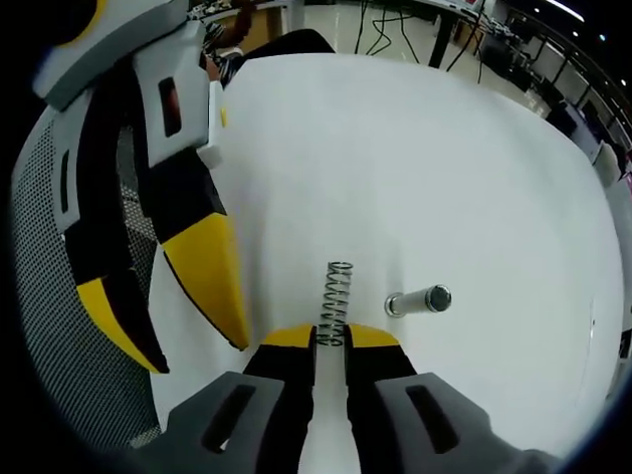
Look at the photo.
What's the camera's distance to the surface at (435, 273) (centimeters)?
13.2cm

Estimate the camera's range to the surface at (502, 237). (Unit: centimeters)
13.9cm

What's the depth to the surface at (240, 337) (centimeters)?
6.2cm

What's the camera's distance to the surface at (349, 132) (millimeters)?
183mm

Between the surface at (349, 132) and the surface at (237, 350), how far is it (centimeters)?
20.3cm

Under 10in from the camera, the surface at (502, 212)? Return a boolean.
true

